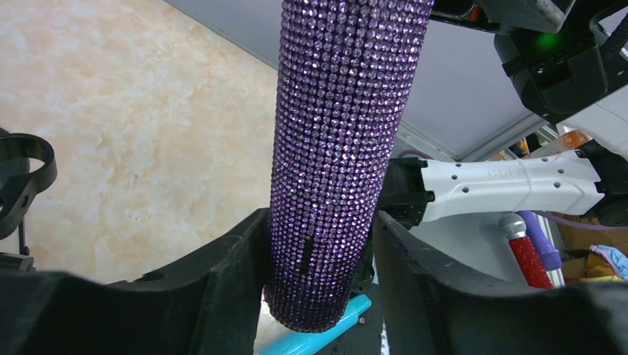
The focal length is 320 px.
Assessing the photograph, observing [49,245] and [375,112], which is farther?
[49,245]

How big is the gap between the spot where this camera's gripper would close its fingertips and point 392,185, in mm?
242

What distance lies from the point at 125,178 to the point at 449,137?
620 millimetres

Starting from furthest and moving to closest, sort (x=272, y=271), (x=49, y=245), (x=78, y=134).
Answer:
(x=78, y=134) → (x=49, y=245) → (x=272, y=271)

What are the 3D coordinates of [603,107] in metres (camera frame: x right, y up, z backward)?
(0.218, 0.054, -0.242)

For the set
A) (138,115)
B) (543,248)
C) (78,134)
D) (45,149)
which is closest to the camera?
(45,149)

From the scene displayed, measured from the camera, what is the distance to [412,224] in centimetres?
39.3

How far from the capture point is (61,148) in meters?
0.350

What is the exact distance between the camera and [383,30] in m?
0.075

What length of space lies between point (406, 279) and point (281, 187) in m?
0.048

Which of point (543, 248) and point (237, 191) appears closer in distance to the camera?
point (237, 191)

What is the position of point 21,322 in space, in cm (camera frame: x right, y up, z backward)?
(-2.9, -1.4, -3.1)

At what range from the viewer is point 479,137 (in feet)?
2.249

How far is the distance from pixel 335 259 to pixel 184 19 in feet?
1.874

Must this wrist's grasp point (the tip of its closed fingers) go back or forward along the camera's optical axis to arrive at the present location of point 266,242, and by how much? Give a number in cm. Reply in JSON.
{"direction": "back", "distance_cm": 4.7}

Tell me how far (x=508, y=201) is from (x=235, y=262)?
373 millimetres

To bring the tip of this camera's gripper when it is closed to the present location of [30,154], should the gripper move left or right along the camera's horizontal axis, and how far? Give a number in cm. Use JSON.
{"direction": "left", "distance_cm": 15.5}

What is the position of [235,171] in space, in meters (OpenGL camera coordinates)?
(-0.117, 0.008, -0.445)

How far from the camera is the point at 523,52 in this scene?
20.7 centimetres

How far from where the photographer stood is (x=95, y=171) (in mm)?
356

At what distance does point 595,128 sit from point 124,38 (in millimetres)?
573

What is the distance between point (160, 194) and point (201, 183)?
5.1cm

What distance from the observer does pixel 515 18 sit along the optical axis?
0.096m

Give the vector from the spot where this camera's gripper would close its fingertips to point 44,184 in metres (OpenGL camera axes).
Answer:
(-0.149, 0.016, -0.022)

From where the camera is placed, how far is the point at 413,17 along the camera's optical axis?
77 mm

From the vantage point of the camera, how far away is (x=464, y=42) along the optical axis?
543mm

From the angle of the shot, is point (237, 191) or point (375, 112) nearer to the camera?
point (375, 112)
